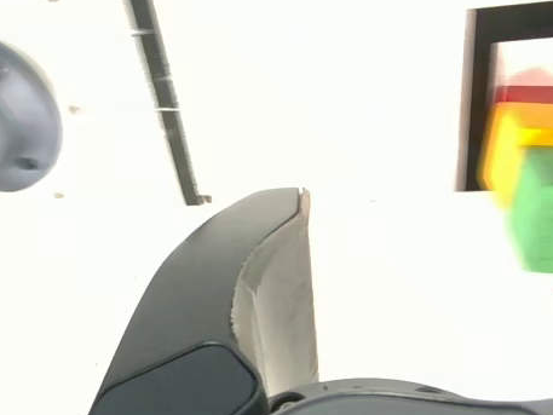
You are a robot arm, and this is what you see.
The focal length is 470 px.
- Could you estimate how far the strip seen at x=161, y=81 is from the camera?
Options: 12.3 cm | 19.3 cm | 30.2 cm | 47.2 cm
- 30.2 cm
- What distance is the spot at pixel x=501, y=395 from the camera at?
Options: 37.0 cm | 17.3 cm
- 37.0 cm
- Kindly provide the distance between the spot at pixel x=520, y=369 and the strip seen at x=161, y=81.
Options: 72.7 cm | 15.8 cm | 33.8 cm | 156.1 cm
- 33.8 cm
